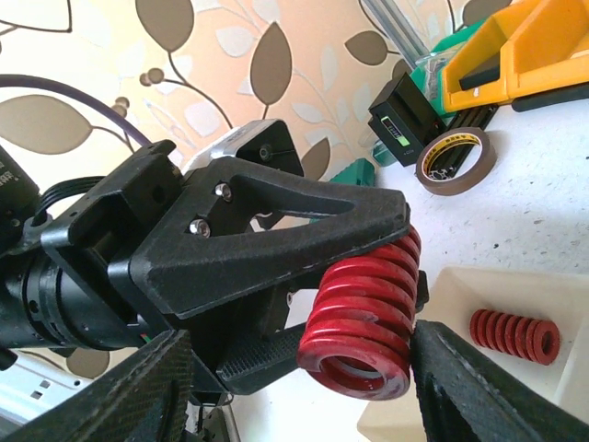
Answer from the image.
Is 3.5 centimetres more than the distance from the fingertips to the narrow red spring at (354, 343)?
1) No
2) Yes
2
